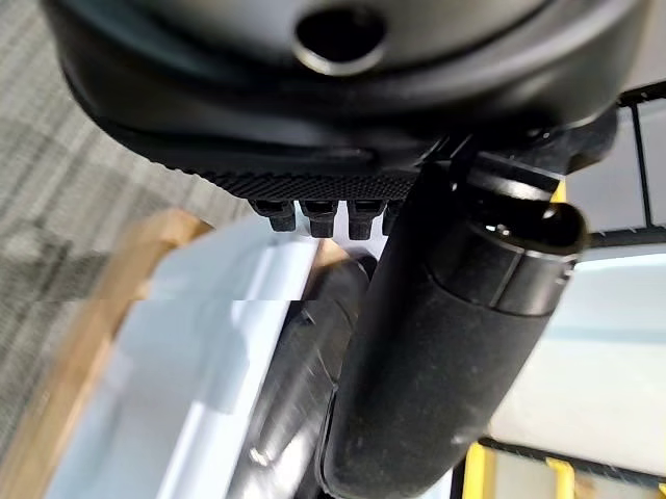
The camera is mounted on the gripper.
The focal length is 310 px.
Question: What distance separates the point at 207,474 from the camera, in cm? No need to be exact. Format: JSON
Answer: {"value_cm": 18}

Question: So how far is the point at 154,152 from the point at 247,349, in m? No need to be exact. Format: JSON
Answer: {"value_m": 0.16}

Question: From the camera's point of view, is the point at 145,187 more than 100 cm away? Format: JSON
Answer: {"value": false}

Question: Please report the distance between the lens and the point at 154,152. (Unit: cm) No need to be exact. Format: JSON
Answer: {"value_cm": 6}

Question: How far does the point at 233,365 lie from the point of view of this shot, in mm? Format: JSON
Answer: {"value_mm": 199}

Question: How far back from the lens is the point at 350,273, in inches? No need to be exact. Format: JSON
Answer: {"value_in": 12}

